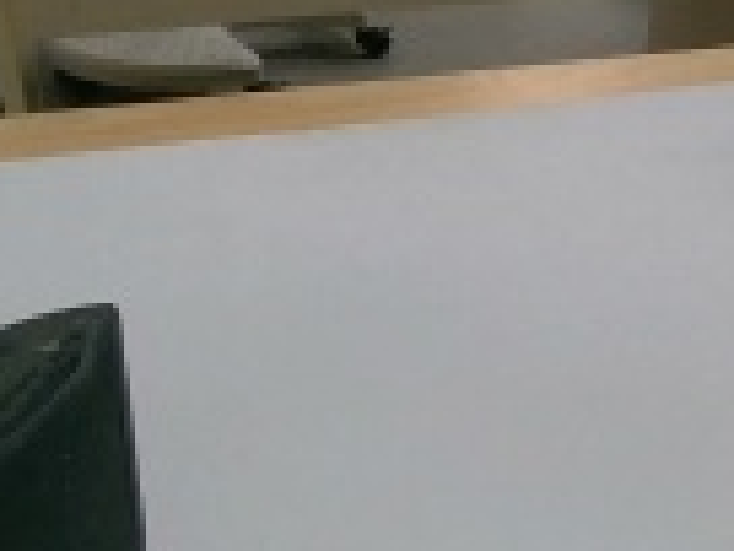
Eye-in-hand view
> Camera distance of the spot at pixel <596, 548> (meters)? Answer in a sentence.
The spot at pixel <596, 548> has a depth from the camera of 0.248 metres.
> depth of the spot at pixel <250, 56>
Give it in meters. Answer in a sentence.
The distance between the camera and the spot at pixel <250, 56> comes out to 2.036 metres.
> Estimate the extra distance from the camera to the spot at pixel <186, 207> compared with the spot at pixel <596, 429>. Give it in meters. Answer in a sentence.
The extra depth of the spot at pixel <186, 207> over the spot at pixel <596, 429> is 0.109 metres.
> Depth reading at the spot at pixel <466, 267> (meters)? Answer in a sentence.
Along the camera's viewing axis, the spot at pixel <466, 267> is 0.355 metres out.
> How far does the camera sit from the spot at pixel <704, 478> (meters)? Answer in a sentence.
The spot at pixel <704, 478> has a depth from the camera of 0.266 metres.
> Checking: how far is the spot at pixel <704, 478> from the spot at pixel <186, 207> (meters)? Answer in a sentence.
The distance separating the spot at pixel <704, 478> and the spot at pixel <186, 207> is roughly 0.199 metres.
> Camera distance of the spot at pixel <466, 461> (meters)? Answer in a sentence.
The estimated depth of the spot at pixel <466, 461> from the camera is 0.275 metres.
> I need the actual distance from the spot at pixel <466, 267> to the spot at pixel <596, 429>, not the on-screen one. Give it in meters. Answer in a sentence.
A string stretched from the spot at pixel <466, 267> to the spot at pixel <596, 429> would measure 0.086 metres.
